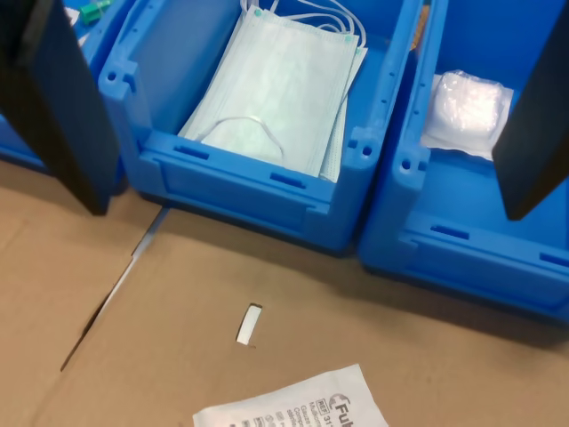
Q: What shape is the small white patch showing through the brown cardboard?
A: A narrow rectangle
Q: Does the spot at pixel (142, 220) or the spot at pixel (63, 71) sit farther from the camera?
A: The spot at pixel (142, 220), it's more distant.
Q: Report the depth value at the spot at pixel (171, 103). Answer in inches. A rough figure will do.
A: Estimated at 14 in.
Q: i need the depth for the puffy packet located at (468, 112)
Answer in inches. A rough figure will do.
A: Around 16 in.
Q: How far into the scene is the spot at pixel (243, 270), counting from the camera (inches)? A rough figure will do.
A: Maybe 14 in.
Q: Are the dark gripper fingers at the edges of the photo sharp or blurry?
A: Blurry
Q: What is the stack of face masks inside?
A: A blue plastic bin
